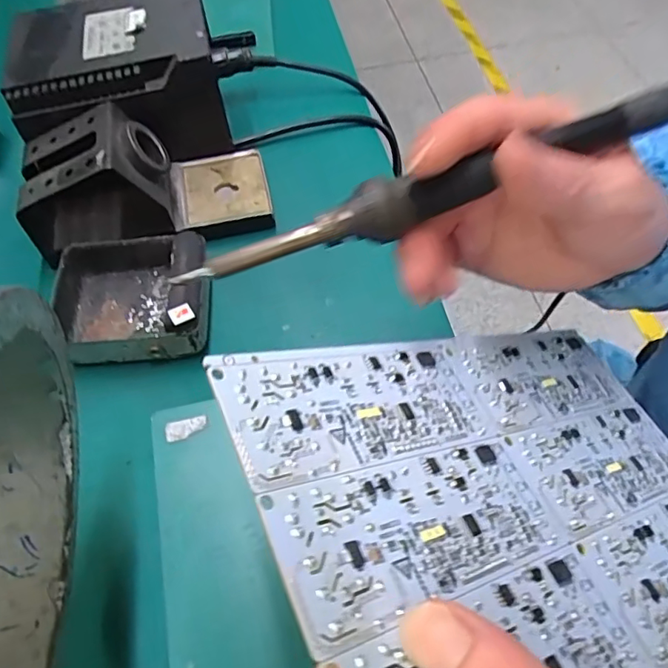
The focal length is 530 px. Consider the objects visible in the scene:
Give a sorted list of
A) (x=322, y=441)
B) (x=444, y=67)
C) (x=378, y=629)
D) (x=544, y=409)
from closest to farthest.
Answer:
(x=378, y=629)
(x=322, y=441)
(x=544, y=409)
(x=444, y=67)

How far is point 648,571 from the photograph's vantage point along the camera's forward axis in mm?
192

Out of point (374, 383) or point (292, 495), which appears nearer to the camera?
point (292, 495)

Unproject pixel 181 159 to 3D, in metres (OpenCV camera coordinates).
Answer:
(-0.114, -0.130, 0.397)

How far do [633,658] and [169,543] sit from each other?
19.8 centimetres

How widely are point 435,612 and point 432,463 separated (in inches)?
2.12

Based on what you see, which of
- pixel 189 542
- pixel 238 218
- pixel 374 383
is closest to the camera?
pixel 374 383

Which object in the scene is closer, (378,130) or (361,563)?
(361,563)

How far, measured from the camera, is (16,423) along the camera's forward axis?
0.210 m

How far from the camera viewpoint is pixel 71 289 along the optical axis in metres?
0.339

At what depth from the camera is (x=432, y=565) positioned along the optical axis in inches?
5.97

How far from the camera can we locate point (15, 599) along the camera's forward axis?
0.211 meters

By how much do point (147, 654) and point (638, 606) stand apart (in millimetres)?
205

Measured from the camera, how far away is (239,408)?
156 millimetres

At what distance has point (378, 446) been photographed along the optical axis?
0.565 ft

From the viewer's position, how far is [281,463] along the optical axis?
0.151 metres

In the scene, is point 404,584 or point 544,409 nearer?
point 404,584

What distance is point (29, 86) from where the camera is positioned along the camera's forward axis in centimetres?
33.8

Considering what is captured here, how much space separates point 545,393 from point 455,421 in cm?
6.1

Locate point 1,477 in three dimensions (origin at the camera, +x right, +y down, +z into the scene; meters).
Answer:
(-0.142, 0.061, 0.216)

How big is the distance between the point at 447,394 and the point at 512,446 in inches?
1.21

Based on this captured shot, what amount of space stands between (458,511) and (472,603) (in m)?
0.028

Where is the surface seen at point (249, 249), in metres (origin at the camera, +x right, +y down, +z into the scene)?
(-0.031, -0.031, 0.192)
